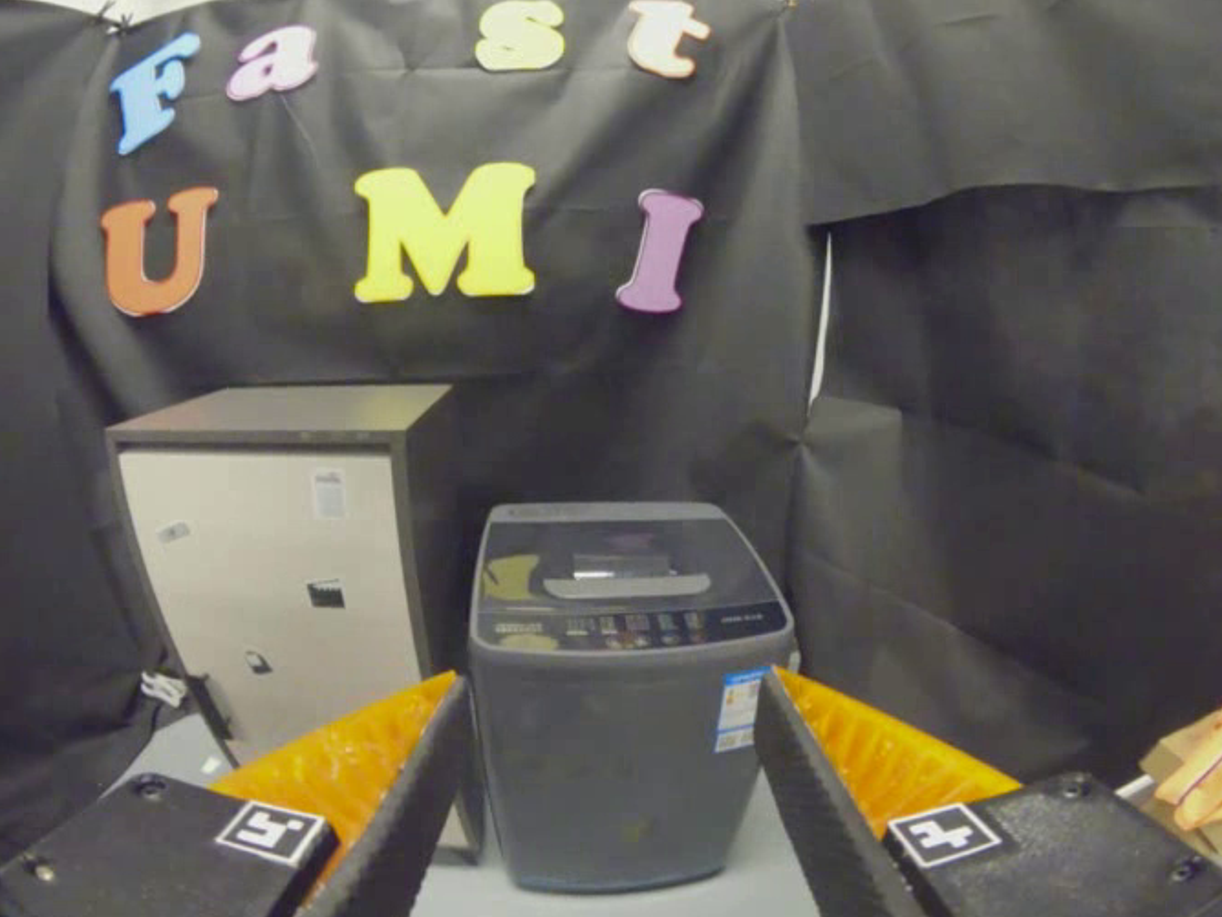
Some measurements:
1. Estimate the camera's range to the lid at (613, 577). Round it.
Approximately 84 centimetres.
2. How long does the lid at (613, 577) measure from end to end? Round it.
Around 40 centimetres, longest side.
